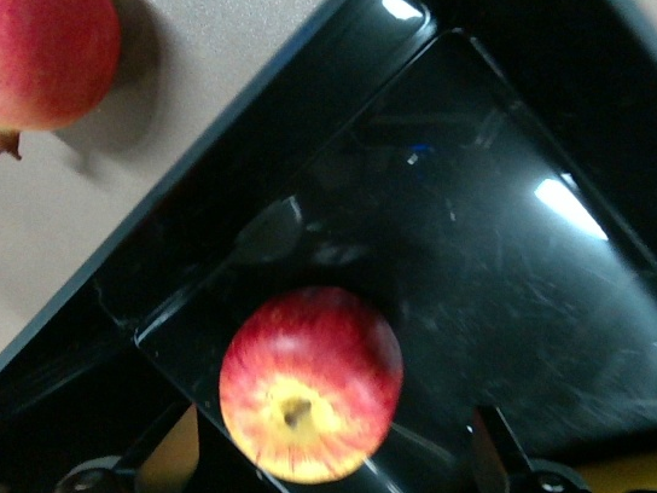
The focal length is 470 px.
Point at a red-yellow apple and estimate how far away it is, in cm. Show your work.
Position in the image: (310, 383)
Edge pixels: (255, 462), (369, 306)
Size in the image = √((369 - 255)² + (462 - 306)²) = 193 px
Real size ≈ 7.2 cm
Depth = focal length · real size / size in the image = 470 · 7.2 / 193 = 17.5 cm
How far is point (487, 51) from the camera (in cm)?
18.6
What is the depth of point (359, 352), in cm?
16.4
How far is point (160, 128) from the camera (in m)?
0.214
